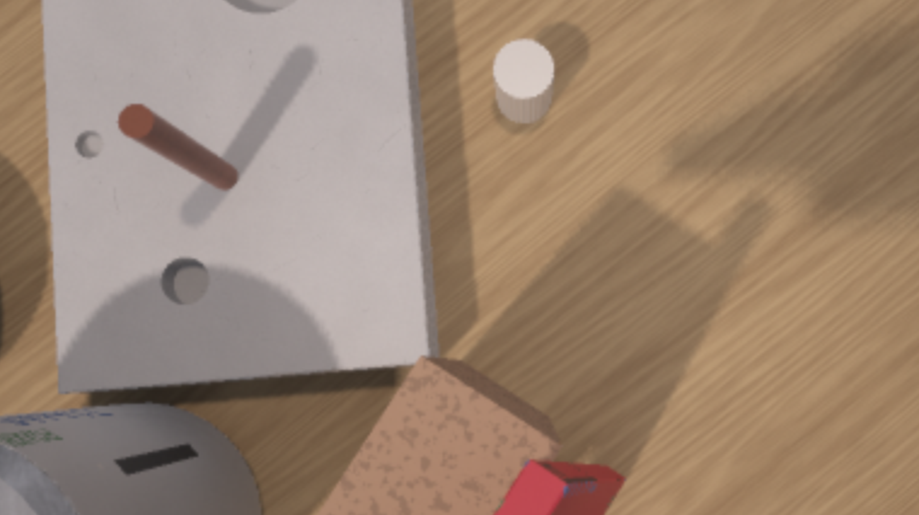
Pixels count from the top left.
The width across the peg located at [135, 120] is 0.3 in.
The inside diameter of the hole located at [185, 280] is 0.5 in.
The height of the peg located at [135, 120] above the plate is 2.3 in.
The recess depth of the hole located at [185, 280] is 0.4 in.
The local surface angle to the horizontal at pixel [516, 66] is 0 degrees.
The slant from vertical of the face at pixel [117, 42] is 90 degrees.
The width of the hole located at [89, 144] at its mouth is 0.3 in.
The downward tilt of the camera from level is 82 degrees.
